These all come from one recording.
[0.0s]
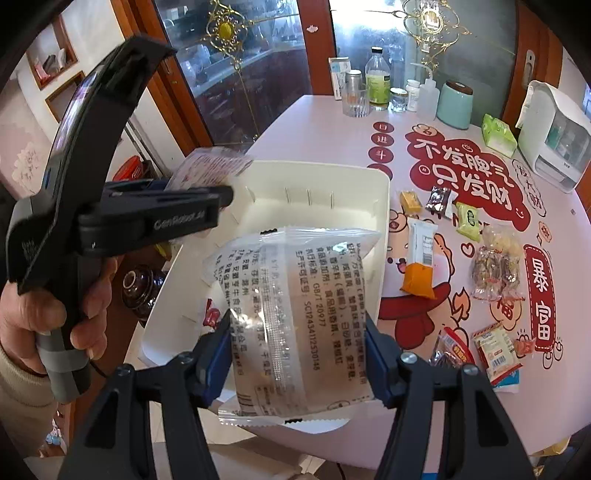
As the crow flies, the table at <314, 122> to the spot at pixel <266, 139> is 0.138 m.
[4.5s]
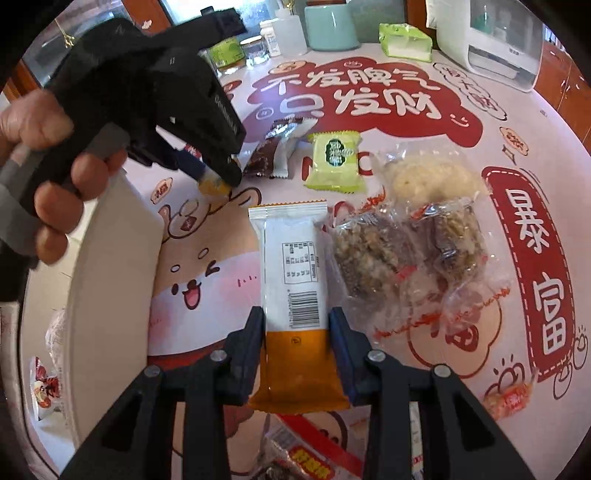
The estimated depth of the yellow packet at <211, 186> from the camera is 0.188 m.
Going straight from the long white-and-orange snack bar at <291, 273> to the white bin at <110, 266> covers 0.134 m.
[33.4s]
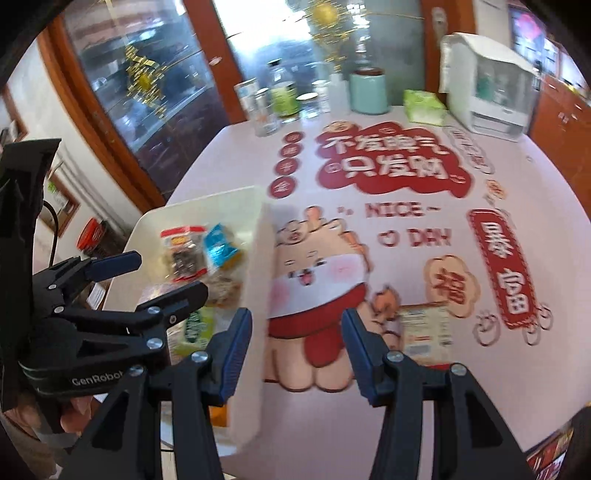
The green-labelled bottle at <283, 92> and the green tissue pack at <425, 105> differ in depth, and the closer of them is the green tissue pack.
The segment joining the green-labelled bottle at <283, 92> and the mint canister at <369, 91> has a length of 0.236 m.
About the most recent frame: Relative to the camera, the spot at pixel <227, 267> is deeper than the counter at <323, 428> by 0.114 m.
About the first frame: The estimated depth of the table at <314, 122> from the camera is 0.527 m.
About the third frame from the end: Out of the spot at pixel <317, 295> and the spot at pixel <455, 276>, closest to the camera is the spot at pixel <317, 295>.
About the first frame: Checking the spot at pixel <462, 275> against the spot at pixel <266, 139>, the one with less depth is the spot at pixel <462, 275>.
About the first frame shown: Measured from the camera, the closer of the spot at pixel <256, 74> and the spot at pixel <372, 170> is the spot at pixel <372, 170>.
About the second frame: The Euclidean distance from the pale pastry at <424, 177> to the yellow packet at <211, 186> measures 0.176 m.
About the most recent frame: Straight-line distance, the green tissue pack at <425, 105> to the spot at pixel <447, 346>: 0.563 m.
